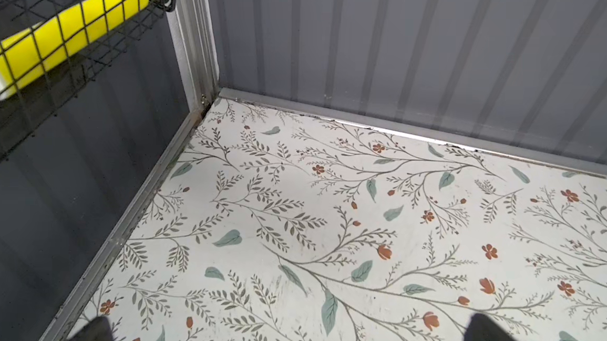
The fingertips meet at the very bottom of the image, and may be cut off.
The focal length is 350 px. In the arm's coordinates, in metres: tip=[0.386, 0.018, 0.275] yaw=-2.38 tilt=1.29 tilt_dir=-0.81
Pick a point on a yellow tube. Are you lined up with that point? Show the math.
Yellow tube: at (62, 35)
Spot straight below the gripper: below the image
Error right in the image: about -0.088 m
Error up in the image: about 0.093 m
Image right, in the arm's axes = (cos(yaw), sin(yaw)) = (cos(-2.38), sin(-2.38)) = (-0.724, -0.690)
Image up, in the arm's axes = (-sin(yaw), cos(yaw)) = (0.690, -0.724)
Move = error right * image right + error up * image up = -0.088 * (-0.724, -0.690) + 0.093 * (0.690, -0.724) = (0.128, -0.007) m
New position = tip + move = (0.386, 0.018) + (0.128, -0.007) = (0.514, 0.011) m
Length of the move = sqrt(0.128^2 + (-0.007)^2) = 0.128 m
Lined up (within 0.02 m)? 0.128 >= 0.02, so no
